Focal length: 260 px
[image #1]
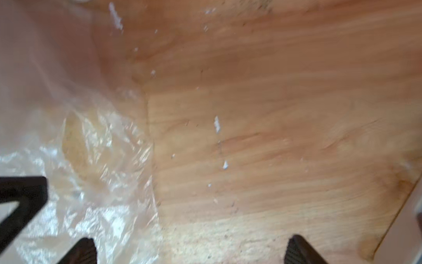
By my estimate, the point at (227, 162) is 23 cm from the camera.
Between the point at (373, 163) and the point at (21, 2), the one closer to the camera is the point at (373, 163).
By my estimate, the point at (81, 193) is 25 cm from the camera.
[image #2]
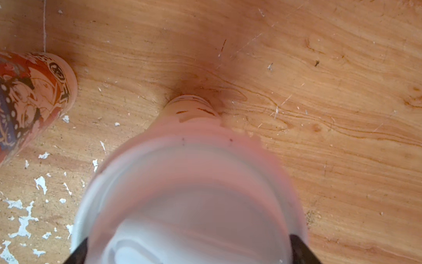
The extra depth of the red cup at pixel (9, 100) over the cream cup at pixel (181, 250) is 5 cm.
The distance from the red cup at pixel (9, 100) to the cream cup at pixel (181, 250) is 13 cm.
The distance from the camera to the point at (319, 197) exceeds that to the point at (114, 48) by 7 cm.
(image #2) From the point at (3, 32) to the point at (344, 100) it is 34 cm.
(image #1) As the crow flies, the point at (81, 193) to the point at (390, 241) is 26 cm.
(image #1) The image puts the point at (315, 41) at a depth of 22 cm.
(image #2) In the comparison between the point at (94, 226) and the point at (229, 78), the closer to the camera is the point at (94, 226).
